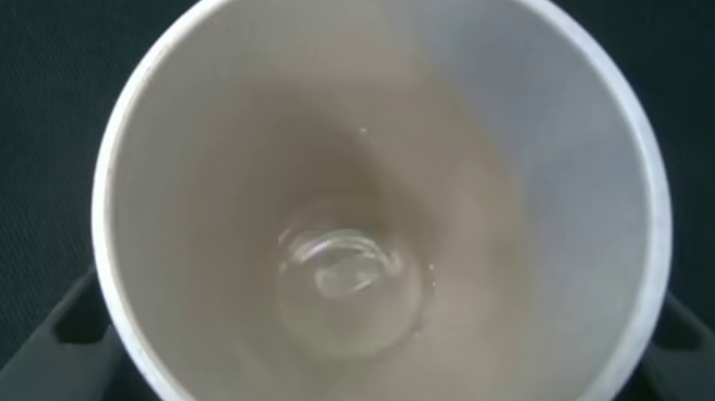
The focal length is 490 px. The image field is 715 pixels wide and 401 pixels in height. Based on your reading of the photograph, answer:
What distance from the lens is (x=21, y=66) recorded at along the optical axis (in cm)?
19.0

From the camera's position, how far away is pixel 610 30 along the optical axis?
21.2 centimetres

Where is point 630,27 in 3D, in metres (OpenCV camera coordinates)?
(0.114, -0.072, 0.213)

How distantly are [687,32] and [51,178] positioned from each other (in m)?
0.263

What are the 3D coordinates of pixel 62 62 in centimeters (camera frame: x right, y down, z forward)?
(-12.1, -5.7, 19.1)

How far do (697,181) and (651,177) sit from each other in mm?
145

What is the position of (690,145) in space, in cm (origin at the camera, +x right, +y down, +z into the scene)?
(12.7, -2.1, 19.5)

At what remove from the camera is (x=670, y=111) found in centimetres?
20.0

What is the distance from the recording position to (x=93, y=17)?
200 millimetres

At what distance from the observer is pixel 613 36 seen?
21.1 centimetres

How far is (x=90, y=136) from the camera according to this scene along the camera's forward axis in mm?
182

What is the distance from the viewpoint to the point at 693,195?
0.617 ft

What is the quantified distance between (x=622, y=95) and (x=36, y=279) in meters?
0.180

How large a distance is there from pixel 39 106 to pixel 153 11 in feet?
0.202

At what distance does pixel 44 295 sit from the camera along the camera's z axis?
0.526ft

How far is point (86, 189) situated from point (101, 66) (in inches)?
2.10

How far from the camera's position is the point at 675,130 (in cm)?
19.7
